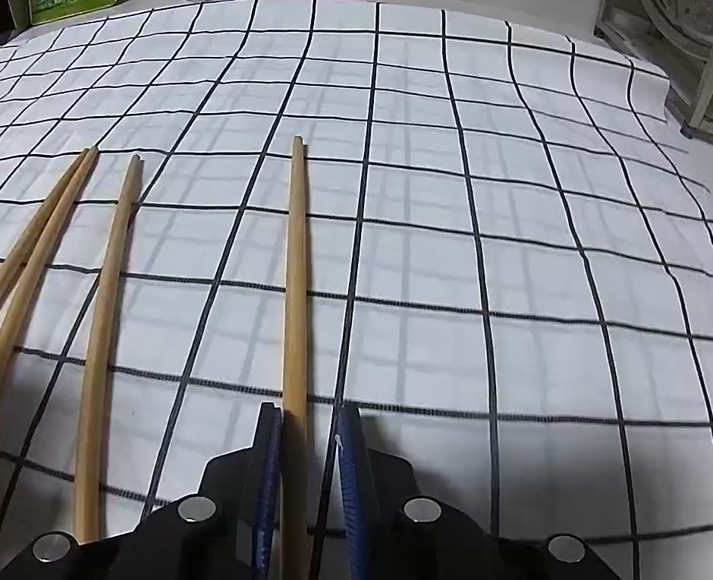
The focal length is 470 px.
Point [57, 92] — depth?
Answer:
Around 26 centimeters.
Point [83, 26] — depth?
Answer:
Around 32 centimeters.
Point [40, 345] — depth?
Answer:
Around 14 centimeters.
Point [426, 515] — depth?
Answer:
Around 7 centimeters.
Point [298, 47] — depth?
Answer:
Around 29 centimeters.
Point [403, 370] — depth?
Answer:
Around 14 centimeters.
